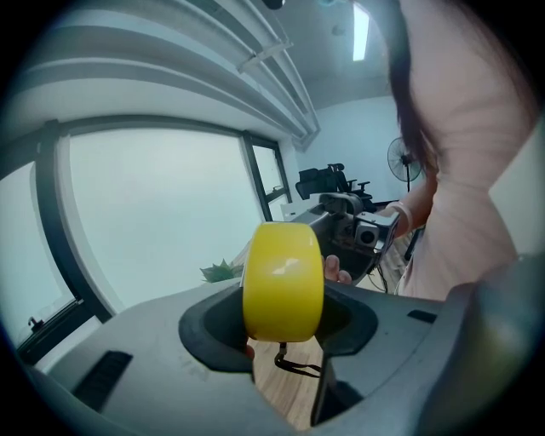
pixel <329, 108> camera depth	6.9 feet
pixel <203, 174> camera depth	3.1 feet
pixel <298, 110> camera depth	4.7 feet
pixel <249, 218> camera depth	4.6 feet
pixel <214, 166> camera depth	3.4 feet
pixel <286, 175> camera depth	7.1 feet
